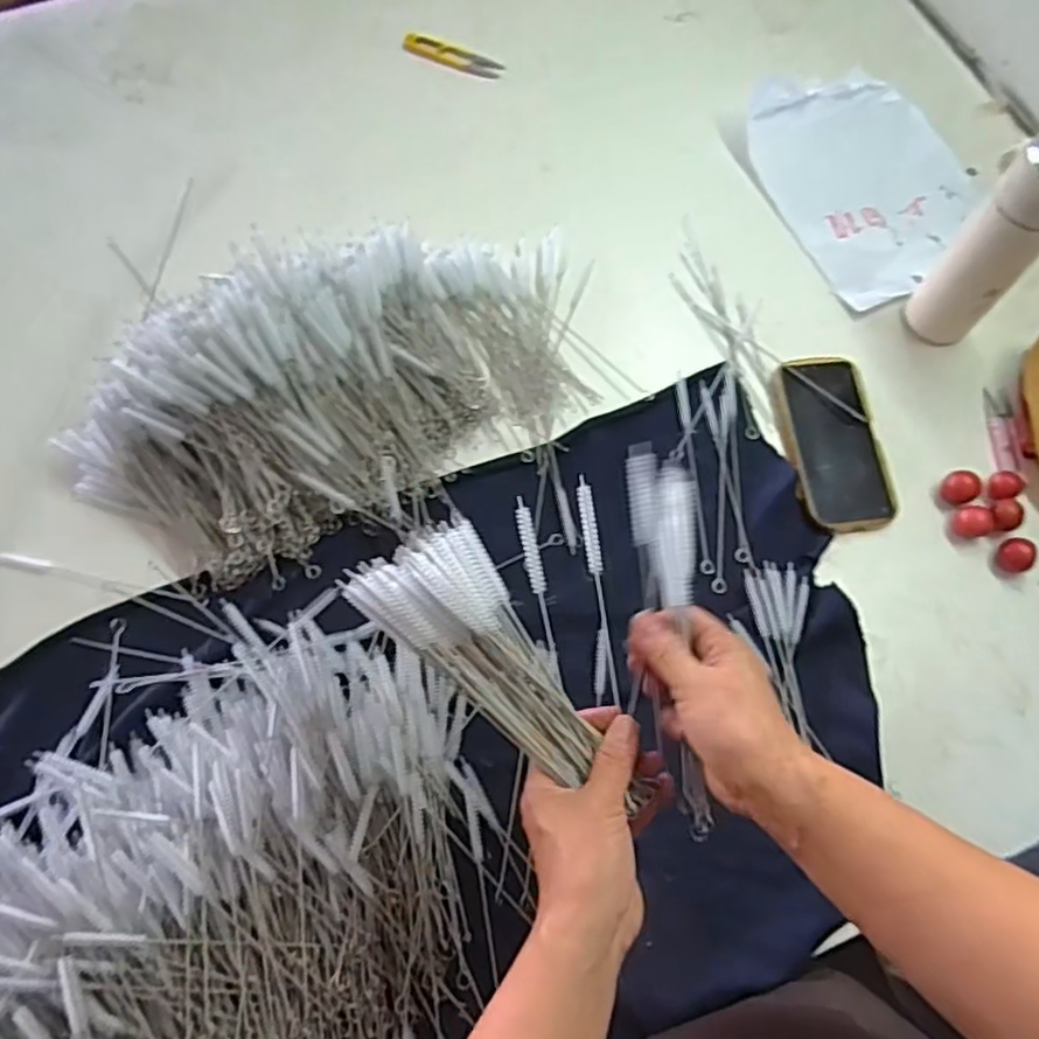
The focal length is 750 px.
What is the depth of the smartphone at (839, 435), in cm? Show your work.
Edge pixels: (804, 358), (858, 532)
Real span across the line of sight ≈ 16.9 cm
Span in pixels = sqrt((858 - 804)^2 + (532 - 358)^2) = 182 px
Depth = focal length * real span / span in pixels = 750 * 16.9 / 182 = 69.6 cm
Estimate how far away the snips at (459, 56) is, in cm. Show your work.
Edge pixels: (403, 40), (501, 74)
Real span across the line of sight ≈ 12.1 cm
Span in pixels = sqrt((501 - 403)^2 + (74 - 40)^2) = 104 px
Depth = focal length * real span / span in pixels = 750 * 12.1 / 104 = 87.3 cm
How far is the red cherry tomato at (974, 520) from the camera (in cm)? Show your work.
Edge pixels: (948, 523), (994, 523)
Real span across the line of sight ≈ 4.1 cm
Span in pixels = 994 - 948 = 46 px
Depth = focal length * real span / span in pixels = 750 * 4.1 / 46 = 66.8 cm
